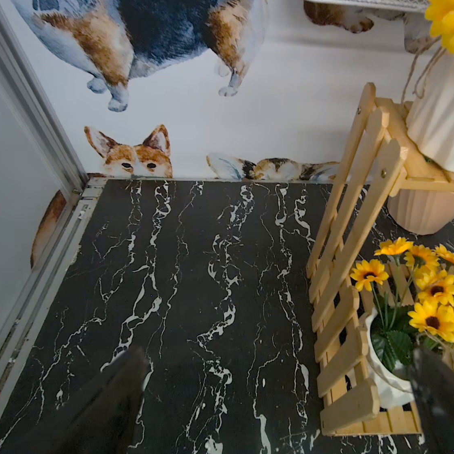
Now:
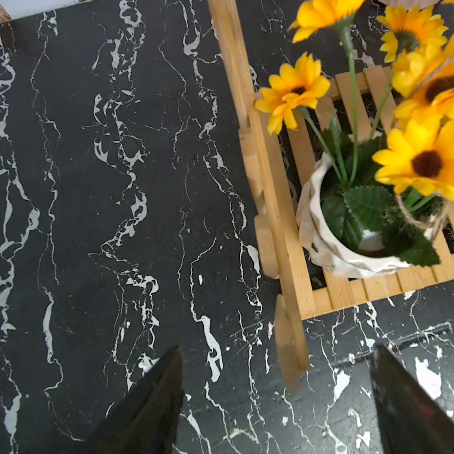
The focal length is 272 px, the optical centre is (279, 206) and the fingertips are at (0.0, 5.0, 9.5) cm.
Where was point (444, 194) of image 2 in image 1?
[441, 336]
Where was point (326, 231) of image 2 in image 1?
[374, 355]
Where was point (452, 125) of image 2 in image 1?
[442, 307]
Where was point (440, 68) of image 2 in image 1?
[436, 282]
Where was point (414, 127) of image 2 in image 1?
[426, 304]
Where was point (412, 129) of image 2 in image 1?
[425, 304]
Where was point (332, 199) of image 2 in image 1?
[377, 337]
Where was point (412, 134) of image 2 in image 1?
[425, 307]
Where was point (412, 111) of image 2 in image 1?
[425, 296]
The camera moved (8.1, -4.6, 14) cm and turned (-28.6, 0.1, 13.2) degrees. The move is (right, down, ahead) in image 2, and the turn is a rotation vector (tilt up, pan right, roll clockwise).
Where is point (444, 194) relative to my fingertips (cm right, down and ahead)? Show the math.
Same point in image 1: (441, 336)
Lens distortion: small, but non-square pixels can throw off triangulation
Estimated depth ≈ 9.9 cm
Right of the camera = (x - centre x) × depth / focal length = (444 - 279) × 9.9 / 272 = 6.0 cm
Down from the camera = (y - centre y) × depth / focal length = (194 - 206) × 9.9 / 272 = -0.4 cm
Offset = (right, down, depth) - fingertips = (6.0, -0.4, 9.9) - (0.0, 5.0, 9.5) = (6.0, -5.4, 0.4) cm
Would the fingertips close on that exact spot? no
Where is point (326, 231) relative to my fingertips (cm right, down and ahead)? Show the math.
Same point in image 1: (374, 355)
Lens distortion: small
With the camera's turn undone = (374, 355) rotated by (28.6, -0.1, -13.2) degrees = (377, 186)
Shift in x = 377 - 326 = 51 px
Pixels from centre = 377 - 279 = 98 px
Depth = (focal length × move right - pixels from centre × move ahead) / shift = (272 × 8.1 - 98 × 14) / 51 = (2203.2 - 1372) / 51 = 831.2 / 51 = 16.3 cm
Right of the camera = (x - centre x) × depth / focal length = (326 - 279) × 16.3 / 272 = 2.8 cm
Down from the camera = (y - centre y) × depth / focal length = (231 - 206) × 16.3 / 272 = 1.5 cm
Offset = (right, down, depth) - fingertips = (2.8, 1.5, 16.3) - (0.0, 5.0, 9.5) = (2.8, -3.5, 6.8) cm
Would the fingertips close on that exact spot? no
